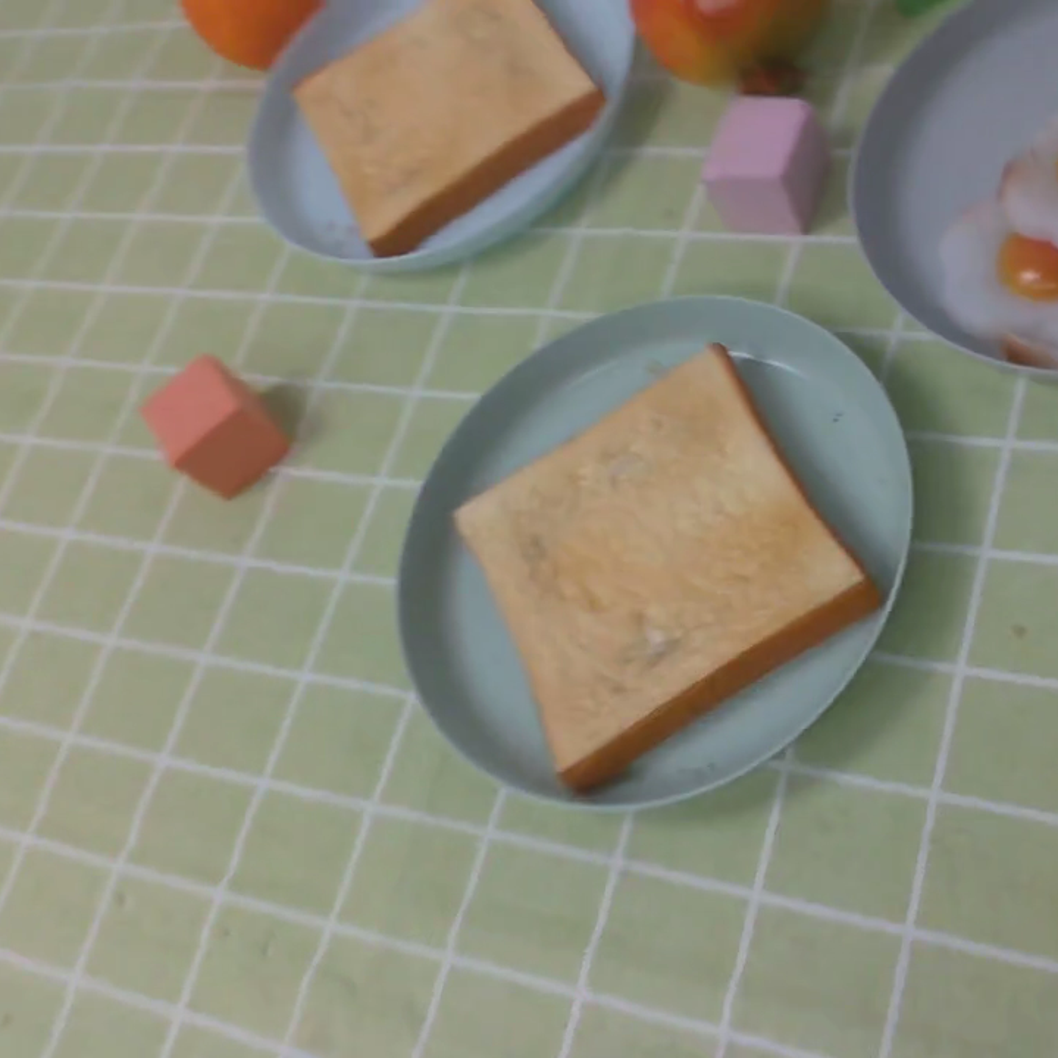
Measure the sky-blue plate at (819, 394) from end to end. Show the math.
Real size ≈ 18.9 cm
Endpoints: (457, 749), (853, 353)
Apparent size = √((853 - 457)² + (749 - 353)²) = 560 px
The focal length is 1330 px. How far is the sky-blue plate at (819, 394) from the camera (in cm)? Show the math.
Depth = focal length · real size / apparent size = 1330 · 18.9 / 560 = 44.9 cm
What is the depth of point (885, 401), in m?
0.438
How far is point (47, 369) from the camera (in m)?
0.612
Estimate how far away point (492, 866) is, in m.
0.436
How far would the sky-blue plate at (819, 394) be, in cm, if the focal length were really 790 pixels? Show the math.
Depth = focal length · real size / apparent size = 790 · 18.9 / 560 = 26.7 cm
